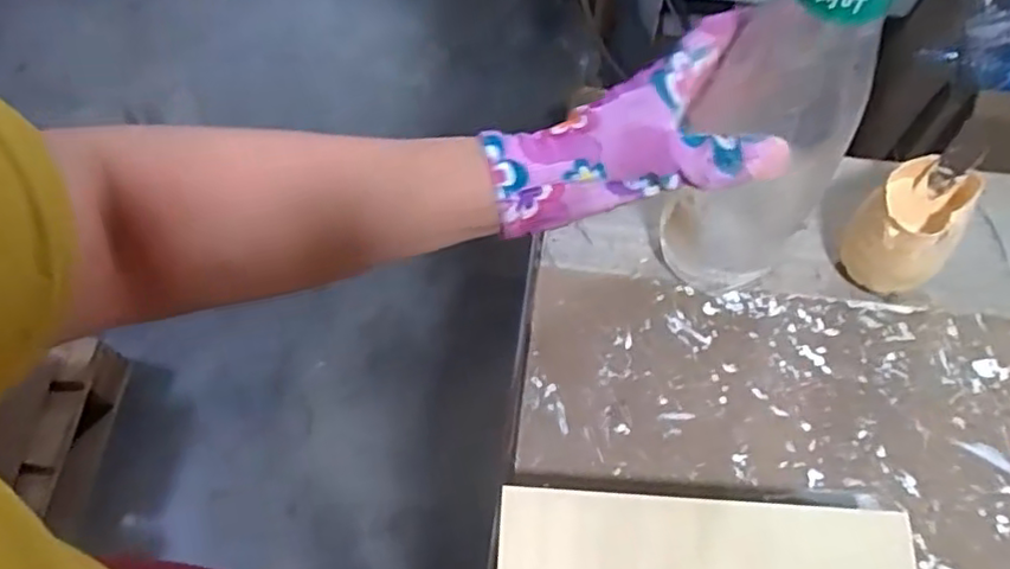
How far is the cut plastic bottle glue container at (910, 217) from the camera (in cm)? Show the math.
Edges: (938, 157), (853, 285)
Actual span ~ 8.9 cm
Apparent span = sqrt((938 - 853)**2 + (285 - 157)**2) = 154 px
Focal length ~ 720 px
Distance from the camera = focal length * actual span / apparent span = 720 * 8.9 / 154 = 41.6 cm
